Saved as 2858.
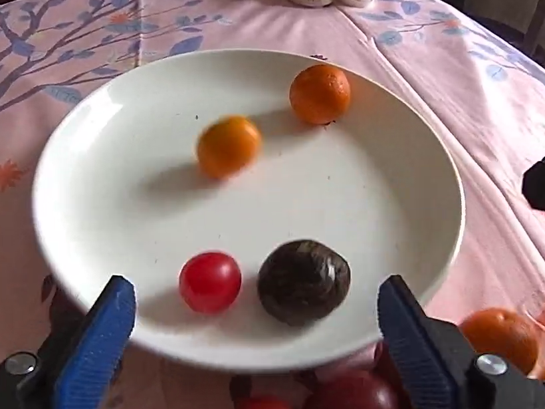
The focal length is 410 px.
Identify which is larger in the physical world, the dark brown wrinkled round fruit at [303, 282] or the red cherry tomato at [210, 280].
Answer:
the dark brown wrinkled round fruit
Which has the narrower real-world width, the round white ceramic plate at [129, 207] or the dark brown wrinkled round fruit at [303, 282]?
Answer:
the dark brown wrinkled round fruit
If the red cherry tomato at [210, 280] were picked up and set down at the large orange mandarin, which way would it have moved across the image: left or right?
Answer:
right
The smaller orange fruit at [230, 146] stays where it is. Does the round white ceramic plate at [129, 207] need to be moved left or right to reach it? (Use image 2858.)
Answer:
right
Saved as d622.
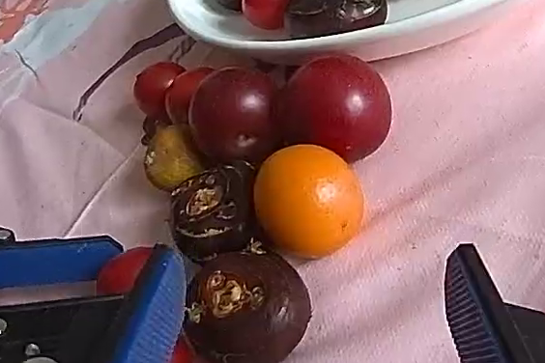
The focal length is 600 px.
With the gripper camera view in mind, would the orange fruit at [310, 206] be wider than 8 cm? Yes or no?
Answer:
no
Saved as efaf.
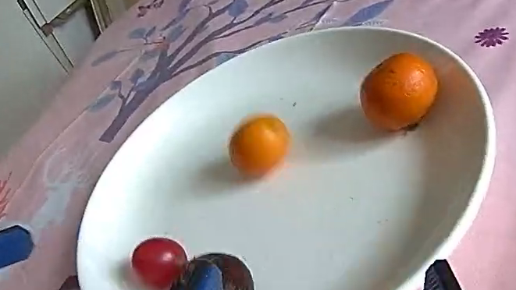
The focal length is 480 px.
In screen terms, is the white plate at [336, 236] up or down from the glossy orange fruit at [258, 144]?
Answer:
down
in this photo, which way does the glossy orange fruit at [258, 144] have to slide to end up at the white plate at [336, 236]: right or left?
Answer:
right
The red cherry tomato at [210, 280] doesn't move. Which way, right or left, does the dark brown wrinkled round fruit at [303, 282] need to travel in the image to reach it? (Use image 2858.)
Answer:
left
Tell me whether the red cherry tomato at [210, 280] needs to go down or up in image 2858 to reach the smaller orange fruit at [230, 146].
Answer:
up
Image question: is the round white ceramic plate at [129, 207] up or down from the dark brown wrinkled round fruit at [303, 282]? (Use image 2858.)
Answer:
up
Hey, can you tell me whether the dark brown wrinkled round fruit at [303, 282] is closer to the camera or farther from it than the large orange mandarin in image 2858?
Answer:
closer
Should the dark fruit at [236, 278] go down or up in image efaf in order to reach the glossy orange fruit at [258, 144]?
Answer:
up
